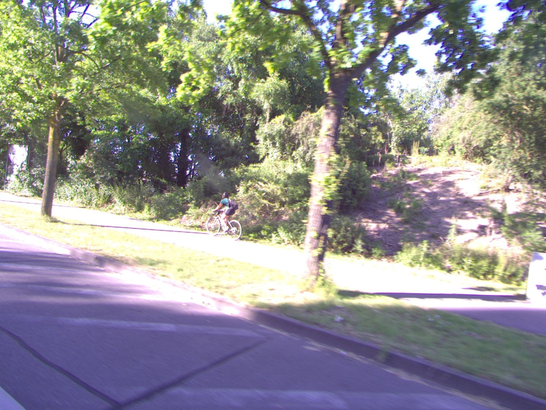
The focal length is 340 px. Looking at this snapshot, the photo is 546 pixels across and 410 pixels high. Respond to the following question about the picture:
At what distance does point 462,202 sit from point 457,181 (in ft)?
6.99

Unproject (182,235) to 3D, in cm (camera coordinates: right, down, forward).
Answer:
(-320, 105, 1206)

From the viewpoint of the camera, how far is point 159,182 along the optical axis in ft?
76.2

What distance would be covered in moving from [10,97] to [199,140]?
9.94 meters

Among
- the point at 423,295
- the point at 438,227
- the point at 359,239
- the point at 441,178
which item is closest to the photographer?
the point at 423,295

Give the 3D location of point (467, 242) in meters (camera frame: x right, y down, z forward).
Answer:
(7.20, 1.35, 12.19)

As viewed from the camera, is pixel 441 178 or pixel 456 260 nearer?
pixel 456 260

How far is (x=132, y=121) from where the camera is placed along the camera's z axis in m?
20.4

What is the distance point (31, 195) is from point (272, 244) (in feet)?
63.3

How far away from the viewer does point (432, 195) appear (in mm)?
15182

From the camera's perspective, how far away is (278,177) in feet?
57.7

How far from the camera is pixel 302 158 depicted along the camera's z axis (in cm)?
1804

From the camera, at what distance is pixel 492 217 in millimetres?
12864

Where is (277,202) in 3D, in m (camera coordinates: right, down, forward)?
(0.21, -0.10, 15.48)

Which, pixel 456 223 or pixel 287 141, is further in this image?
pixel 287 141

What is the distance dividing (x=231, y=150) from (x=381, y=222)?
10.6m

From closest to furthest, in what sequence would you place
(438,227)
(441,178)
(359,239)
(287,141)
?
(359,239)
(438,227)
(441,178)
(287,141)

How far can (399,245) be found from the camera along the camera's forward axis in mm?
12410

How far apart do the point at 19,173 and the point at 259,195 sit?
77.9 feet

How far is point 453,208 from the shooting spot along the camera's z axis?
14103 millimetres

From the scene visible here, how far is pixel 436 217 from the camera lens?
13.7 metres

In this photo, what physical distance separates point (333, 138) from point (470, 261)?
7470 mm

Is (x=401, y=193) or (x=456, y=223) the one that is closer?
(x=456, y=223)
